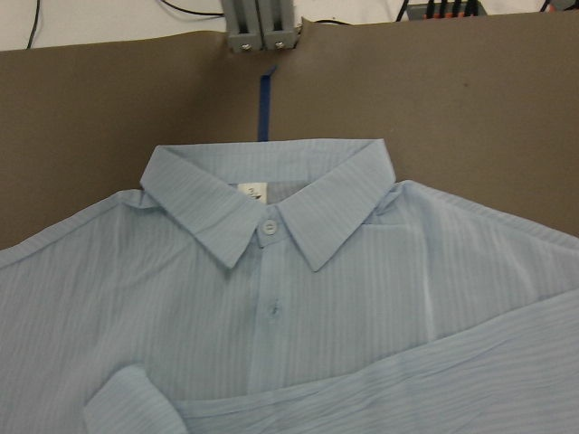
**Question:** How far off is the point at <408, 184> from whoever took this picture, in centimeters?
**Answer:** 35.3 cm

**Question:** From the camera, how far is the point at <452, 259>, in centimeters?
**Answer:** 32.9 cm

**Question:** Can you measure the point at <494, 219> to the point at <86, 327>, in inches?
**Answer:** 13.3 in

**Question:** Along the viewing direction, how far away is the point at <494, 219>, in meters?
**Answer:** 0.337 m

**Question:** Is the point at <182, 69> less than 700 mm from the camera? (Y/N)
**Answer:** Y

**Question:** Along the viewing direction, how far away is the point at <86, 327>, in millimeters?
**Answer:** 331 mm

